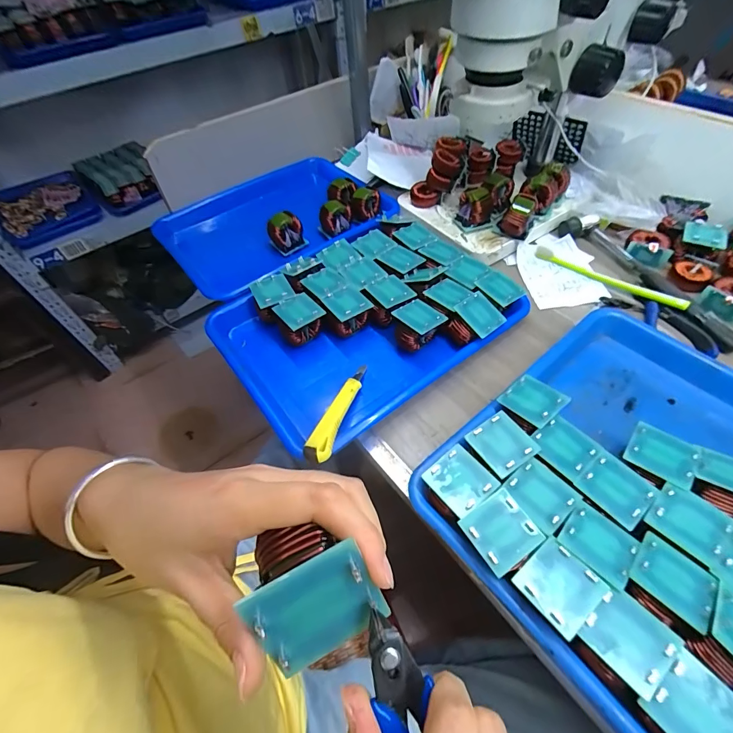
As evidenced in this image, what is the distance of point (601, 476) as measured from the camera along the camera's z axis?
30.1cm

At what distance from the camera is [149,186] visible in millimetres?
1192

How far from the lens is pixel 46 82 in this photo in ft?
3.153

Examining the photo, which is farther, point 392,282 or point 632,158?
point 632,158

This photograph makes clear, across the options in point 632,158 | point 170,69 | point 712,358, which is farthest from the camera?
point 170,69

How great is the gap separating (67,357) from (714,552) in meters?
1.716

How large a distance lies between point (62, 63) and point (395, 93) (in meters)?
0.897

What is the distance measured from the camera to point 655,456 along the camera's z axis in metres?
0.308

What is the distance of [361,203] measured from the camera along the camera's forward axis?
1.921 ft

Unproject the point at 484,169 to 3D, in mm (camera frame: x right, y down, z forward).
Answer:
(192, -321, 611)

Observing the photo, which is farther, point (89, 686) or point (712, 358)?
point (712, 358)

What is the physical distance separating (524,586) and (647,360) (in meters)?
0.310

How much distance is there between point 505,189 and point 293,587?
57.8cm

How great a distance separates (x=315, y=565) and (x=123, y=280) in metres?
1.593

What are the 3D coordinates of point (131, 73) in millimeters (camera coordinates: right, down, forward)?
(-639, -796, 1018)

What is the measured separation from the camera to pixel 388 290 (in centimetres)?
45.3

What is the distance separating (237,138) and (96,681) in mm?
740

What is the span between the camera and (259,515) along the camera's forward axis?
14.8 centimetres

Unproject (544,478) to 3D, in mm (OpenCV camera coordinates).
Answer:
(144, 90, 303)

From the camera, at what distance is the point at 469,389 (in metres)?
0.414

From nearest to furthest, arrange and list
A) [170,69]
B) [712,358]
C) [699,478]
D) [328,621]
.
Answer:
[328,621]
[699,478]
[712,358]
[170,69]

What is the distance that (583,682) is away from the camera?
0.241 meters

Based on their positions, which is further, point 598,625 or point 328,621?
point 598,625
